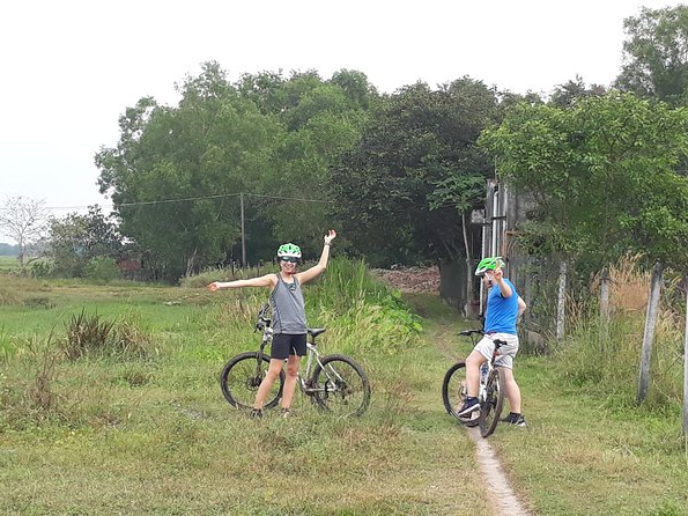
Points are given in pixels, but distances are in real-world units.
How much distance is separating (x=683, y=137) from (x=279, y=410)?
8.15 meters

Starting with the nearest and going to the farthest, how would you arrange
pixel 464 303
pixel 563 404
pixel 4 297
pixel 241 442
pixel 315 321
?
pixel 241 442 → pixel 563 404 → pixel 315 321 → pixel 464 303 → pixel 4 297

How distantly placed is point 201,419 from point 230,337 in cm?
616

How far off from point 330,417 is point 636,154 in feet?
24.2

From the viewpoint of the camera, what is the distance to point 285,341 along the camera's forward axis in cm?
814

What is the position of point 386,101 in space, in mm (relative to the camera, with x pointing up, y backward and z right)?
(4700, -25886, 1283)

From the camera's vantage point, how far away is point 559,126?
13.5 meters

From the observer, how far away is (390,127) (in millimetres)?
24026

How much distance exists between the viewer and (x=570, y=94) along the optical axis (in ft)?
87.7

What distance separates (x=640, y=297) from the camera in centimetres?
1164

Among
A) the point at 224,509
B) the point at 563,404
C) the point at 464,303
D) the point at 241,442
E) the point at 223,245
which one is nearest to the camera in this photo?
the point at 224,509

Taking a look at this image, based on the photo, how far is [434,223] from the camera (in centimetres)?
2430

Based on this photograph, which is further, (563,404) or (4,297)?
(4,297)

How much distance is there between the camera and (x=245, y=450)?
22.0ft

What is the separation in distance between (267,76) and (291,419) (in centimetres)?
5207

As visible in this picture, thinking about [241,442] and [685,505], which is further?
[241,442]

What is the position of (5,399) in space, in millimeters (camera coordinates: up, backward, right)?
(-1314, -8021, -3143)

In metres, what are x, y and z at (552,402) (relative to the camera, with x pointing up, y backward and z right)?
(-1.59, -9.54, 2.30)

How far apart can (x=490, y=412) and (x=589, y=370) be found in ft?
9.01

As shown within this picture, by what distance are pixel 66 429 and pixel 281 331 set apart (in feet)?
6.84

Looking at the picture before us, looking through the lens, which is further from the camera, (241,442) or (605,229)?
(605,229)

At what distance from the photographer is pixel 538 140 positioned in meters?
13.1

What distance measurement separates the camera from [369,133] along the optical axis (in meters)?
24.9
